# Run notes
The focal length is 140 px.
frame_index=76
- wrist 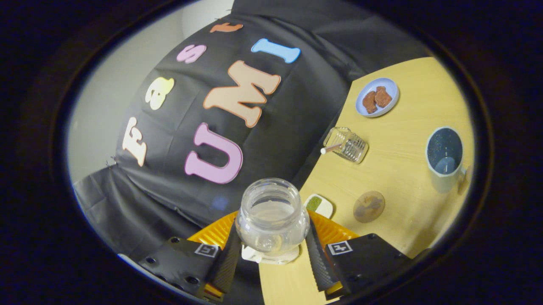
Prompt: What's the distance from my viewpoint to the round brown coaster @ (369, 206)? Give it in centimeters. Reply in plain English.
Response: About 24.5 cm.

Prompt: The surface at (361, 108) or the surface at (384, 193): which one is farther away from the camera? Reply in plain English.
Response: The more distant is the surface at (361, 108).

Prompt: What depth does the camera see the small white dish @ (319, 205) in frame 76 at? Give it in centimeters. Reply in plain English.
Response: Depth: 39.0 cm.

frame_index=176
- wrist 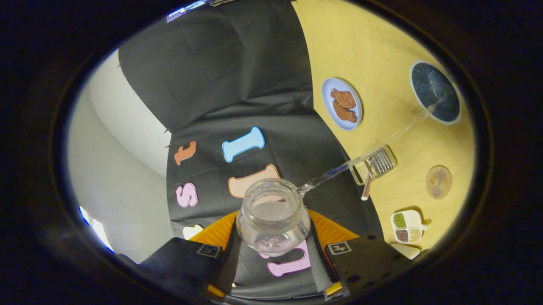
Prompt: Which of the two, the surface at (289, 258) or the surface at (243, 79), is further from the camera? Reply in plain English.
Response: the surface at (243, 79)

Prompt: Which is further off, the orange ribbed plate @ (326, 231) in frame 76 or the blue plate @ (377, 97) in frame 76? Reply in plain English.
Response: I think the blue plate.

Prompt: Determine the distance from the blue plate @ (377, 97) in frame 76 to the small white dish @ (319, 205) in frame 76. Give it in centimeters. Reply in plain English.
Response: Roughly 49.2 cm.

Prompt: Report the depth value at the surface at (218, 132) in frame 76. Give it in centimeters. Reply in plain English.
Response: It's 61.9 cm away.

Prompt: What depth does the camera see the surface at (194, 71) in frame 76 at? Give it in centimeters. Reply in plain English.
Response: Depth: 55.2 cm.

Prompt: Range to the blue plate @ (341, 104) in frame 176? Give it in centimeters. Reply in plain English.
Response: Around 41.6 cm.

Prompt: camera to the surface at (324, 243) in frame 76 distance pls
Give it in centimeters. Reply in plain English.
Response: Around 7.8 cm.

